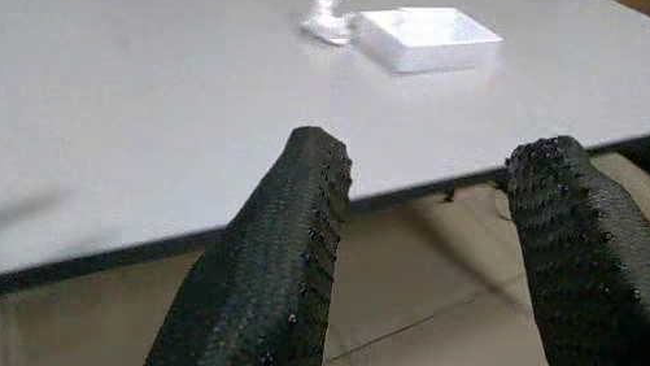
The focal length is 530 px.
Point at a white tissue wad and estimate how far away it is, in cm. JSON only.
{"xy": [427, 48], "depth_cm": 54.2}
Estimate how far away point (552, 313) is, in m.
0.07
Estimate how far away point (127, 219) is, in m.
0.30
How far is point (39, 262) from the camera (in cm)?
26.3
